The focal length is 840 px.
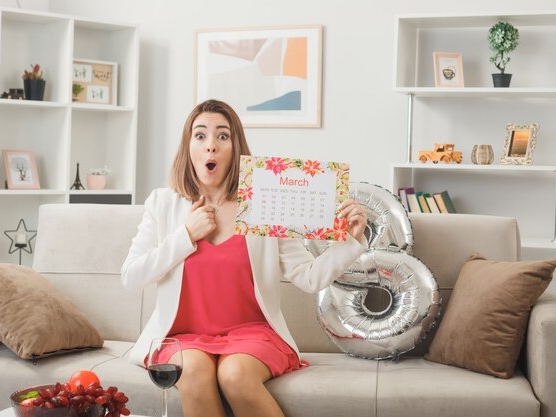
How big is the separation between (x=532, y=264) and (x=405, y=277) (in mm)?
389

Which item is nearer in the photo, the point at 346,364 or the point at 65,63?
the point at 346,364

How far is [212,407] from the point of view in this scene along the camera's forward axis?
2218 millimetres

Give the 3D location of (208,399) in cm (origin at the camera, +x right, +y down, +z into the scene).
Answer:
(-18, 50, 222)

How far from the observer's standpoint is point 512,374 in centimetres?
246

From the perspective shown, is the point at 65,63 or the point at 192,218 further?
the point at 65,63

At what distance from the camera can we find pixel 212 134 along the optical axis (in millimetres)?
2590

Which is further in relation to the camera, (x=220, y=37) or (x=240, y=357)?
(x=220, y=37)

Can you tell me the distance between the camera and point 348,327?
105 inches

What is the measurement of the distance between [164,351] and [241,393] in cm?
57

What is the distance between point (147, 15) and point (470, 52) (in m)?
1.93

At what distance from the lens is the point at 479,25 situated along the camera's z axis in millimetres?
4328

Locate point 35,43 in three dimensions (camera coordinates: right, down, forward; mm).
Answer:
(-1379, -938, 4791)

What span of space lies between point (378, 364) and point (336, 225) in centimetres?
52

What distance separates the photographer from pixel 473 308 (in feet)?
8.26

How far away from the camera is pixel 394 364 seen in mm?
2635

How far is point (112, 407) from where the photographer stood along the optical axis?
173 centimetres

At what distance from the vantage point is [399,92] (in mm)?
4282

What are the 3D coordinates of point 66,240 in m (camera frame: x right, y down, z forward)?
(-0.75, 0.11, 2.98)

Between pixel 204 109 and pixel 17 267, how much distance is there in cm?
82

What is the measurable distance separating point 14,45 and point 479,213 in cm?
273
